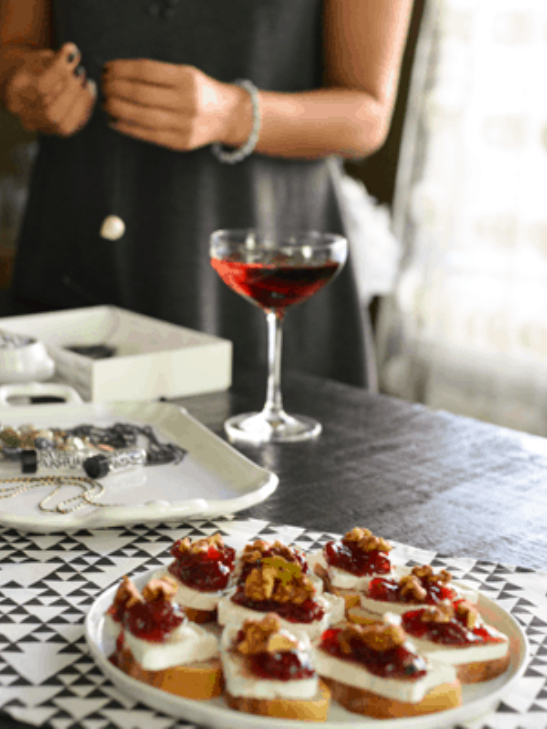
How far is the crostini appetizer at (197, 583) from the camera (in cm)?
65.5
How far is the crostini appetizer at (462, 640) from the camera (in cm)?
60.0
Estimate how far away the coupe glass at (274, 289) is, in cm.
116.7
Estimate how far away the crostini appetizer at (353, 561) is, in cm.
68.0
